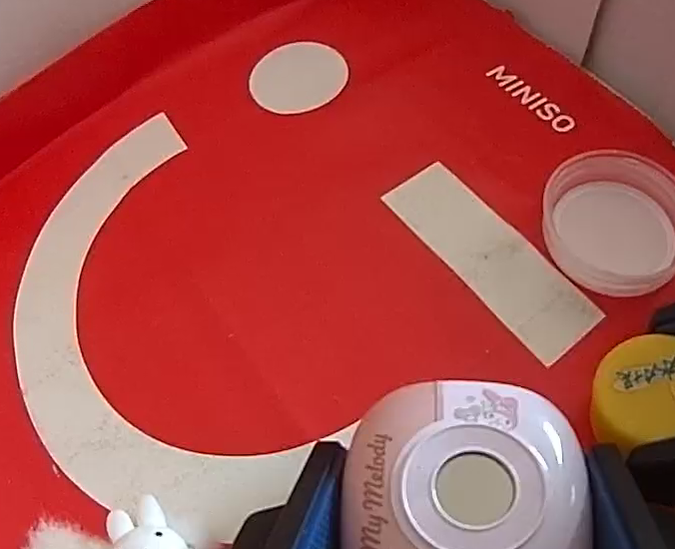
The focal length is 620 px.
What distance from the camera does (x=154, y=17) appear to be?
180mm

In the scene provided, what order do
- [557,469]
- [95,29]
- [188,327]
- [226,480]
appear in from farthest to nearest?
1. [95,29]
2. [188,327]
3. [226,480]
4. [557,469]

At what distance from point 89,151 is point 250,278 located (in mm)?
76

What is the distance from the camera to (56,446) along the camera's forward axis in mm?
135

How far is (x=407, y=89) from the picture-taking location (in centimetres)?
18.6

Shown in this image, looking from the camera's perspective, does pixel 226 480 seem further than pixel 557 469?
Yes

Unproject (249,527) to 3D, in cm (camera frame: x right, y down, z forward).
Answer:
(-1.6, 4.2, 9.8)

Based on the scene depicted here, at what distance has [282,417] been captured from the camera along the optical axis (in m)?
0.135

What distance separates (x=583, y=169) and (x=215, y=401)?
0.111 meters

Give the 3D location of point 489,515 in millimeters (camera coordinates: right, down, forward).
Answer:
(24, 39, 91)

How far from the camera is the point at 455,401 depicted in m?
0.106

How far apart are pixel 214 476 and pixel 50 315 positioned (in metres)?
0.066

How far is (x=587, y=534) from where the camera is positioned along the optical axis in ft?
0.299

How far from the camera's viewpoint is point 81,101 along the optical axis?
0.182m

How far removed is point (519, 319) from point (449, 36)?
110 millimetres

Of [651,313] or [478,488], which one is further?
[651,313]

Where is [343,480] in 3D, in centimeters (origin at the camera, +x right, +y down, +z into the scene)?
(0.0, 3.7, 10.6)

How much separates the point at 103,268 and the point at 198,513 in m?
0.073

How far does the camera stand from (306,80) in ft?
0.626

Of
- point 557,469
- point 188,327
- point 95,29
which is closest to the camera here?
point 557,469

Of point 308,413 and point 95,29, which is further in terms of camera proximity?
point 95,29

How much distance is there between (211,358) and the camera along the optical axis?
0.473 feet

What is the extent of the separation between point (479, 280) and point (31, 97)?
0.146 m
